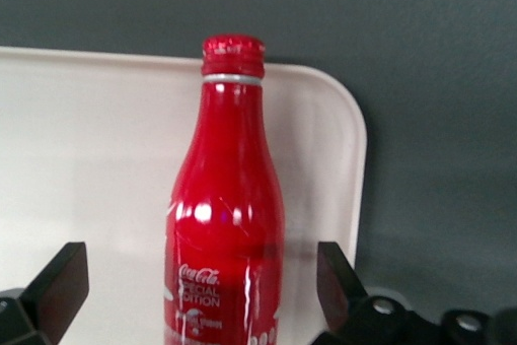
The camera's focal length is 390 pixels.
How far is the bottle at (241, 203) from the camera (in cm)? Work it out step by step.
Actual size ≈ 4.8 cm
Endpoints: (171, 200), (282, 205)
Size in the image = √((282 - 171)² + (205 - 200)²) = 111 px
Distance = focal length × actual size / size in the image = 390 × 4.8 / 111 = 16.9 cm
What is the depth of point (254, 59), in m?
0.17
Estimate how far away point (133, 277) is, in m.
0.21
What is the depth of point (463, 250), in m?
0.18
